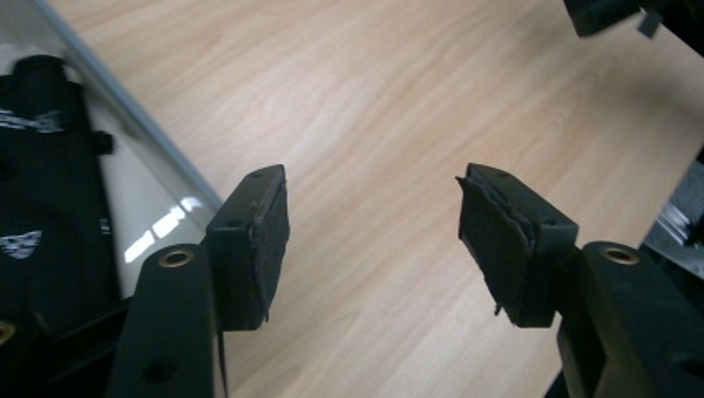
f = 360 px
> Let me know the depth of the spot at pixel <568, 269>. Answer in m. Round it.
It's about 0.08 m away.
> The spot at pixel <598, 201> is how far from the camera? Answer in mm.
Maybe 304 mm.
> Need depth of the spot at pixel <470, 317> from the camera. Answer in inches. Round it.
Its depth is about 10 in.
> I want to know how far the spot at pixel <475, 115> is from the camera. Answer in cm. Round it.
31 cm.
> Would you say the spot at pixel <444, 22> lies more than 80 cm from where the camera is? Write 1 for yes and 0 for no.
0
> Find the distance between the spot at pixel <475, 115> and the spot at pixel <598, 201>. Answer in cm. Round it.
Close to 13 cm.
